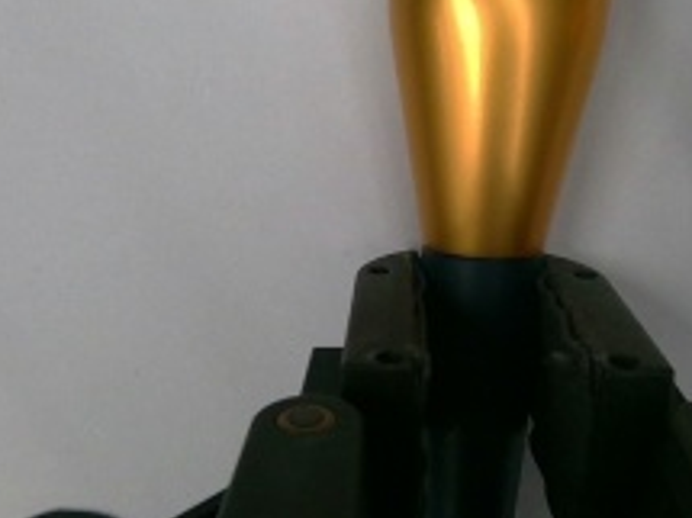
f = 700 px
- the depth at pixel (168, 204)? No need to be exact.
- 12 centimeters
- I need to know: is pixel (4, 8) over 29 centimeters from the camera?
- Nope
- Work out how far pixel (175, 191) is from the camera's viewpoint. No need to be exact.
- 12 centimeters
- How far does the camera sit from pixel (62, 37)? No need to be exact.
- 12 centimeters
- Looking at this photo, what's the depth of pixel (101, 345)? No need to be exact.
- 12 centimeters
